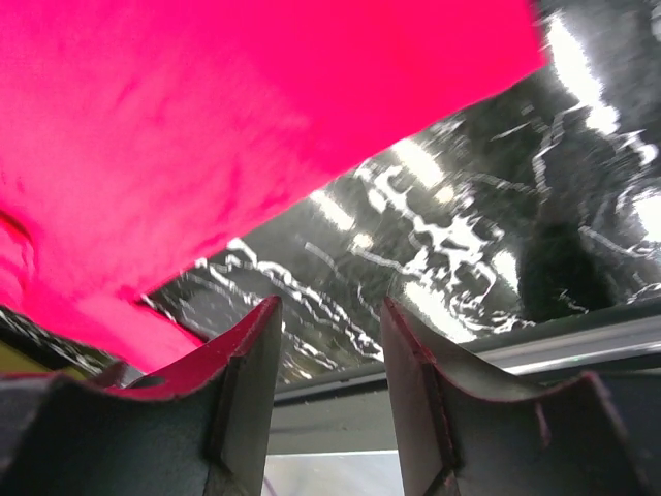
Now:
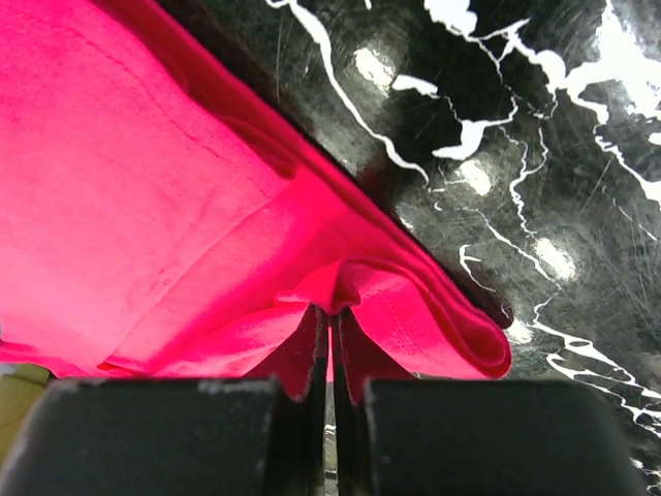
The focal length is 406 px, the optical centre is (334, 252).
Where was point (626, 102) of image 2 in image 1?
out of view
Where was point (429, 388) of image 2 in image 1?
on the gripper
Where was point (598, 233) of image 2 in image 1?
out of view
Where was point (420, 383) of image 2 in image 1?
on the gripper
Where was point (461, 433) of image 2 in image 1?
on the gripper
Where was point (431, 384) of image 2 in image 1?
on the gripper
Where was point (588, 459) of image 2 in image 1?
on the gripper
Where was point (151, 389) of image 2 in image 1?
on the gripper
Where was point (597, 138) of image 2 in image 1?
out of view
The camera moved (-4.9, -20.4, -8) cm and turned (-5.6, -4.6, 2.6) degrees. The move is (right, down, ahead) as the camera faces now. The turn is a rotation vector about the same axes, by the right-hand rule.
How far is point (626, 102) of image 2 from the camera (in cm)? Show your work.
Same point in image 1: out of view, so can't triangulate
Depth by eye ≈ 8.8 cm
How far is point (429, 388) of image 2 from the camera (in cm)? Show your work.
Same point in image 1: it moves with the camera, so can't triangulate
Depth by eye ≈ 3.4 cm
